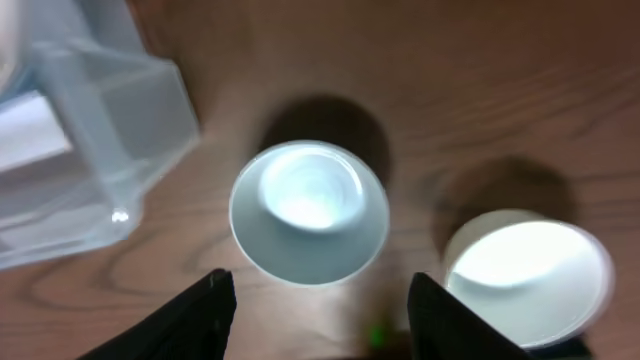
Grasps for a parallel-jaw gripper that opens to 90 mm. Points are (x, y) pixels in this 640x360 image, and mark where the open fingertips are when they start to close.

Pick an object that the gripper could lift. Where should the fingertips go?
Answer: [[337, 223], [374, 265]]

